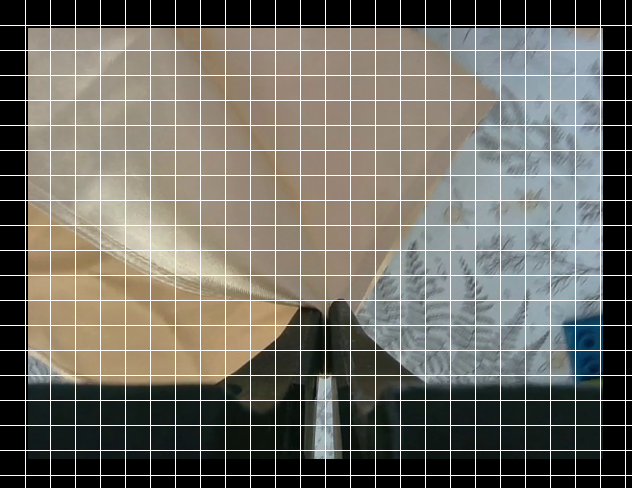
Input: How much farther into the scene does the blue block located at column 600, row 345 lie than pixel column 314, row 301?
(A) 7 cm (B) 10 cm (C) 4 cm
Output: B
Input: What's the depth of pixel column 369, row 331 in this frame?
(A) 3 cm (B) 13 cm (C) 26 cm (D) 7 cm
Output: C
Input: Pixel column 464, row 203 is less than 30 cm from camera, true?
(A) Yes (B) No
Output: A
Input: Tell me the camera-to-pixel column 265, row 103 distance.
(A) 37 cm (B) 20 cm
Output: B
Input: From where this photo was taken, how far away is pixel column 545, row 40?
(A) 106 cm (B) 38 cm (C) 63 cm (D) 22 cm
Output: D
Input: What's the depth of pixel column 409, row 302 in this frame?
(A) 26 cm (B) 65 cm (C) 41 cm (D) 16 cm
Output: A
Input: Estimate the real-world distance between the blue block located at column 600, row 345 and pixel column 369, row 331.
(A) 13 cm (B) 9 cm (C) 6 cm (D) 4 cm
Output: A
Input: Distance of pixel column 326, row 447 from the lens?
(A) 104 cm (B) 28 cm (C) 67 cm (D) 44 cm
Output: B
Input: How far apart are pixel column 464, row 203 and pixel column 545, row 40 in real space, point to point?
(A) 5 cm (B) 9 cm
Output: B
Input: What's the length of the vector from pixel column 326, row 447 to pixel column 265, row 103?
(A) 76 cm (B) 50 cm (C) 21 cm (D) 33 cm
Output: C
